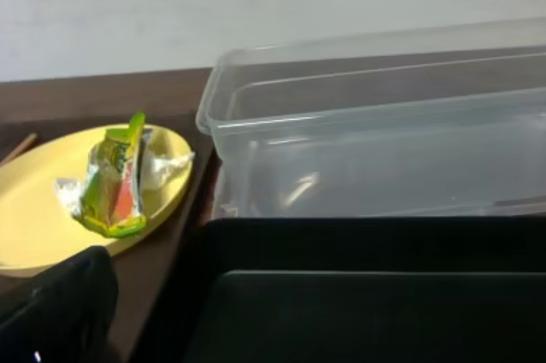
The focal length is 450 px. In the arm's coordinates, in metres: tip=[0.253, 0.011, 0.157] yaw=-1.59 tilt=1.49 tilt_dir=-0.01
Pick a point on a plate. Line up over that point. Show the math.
Plate: pixel (16, 233)
Where the gripper would land: below the picture
Offset right in the picture ≈ -0.265 m
Offset up in the picture ≈ 0.195 m
Picture right, in the arm's axes = (cos(yaw), sin(yaw)) = (cos(-1.59), sin(-1.59)) = (-0.019, -1.000)
Picture up, in the arm's axes = (-sin(yaw), cos(yaw)) = (1.000, -0.019)
Move = offset right * picture right + offset up * picture up = -0.265 * (-0.019, -1.000) + 0.195 * (1.000, -0.019) = (0.200, 0.261) m
Goal = tip + move = (0.253, 0.011) + (0.200, 0.261) = (0.453, 0.272) m
Length of the move = sqrt(0.200^2 + 0.261^2) = 0.329 m
Lined up before moving (within 0.02 m)? 0.329 >= 0.02, so no
